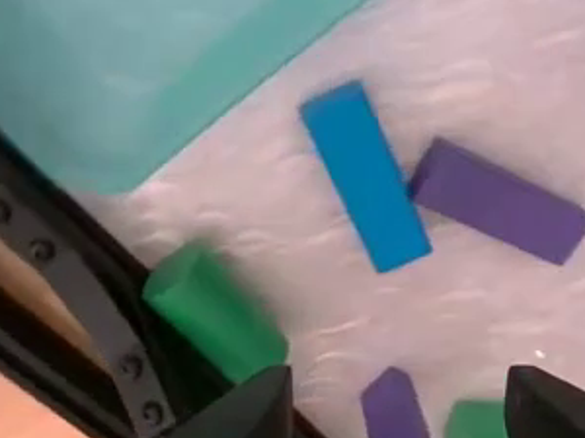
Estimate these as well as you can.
Where would the purple bar at pixel column 500, row 203 land, bottom or top, once the image is given a quarter-turn counterclockwise?
=> top
If a wiper moved leftward across the whole photo, which would it pass later, the blue bar at pixel column 363, row 176 or the purple bar at pixel column 500, row 203?
=> the blue bar
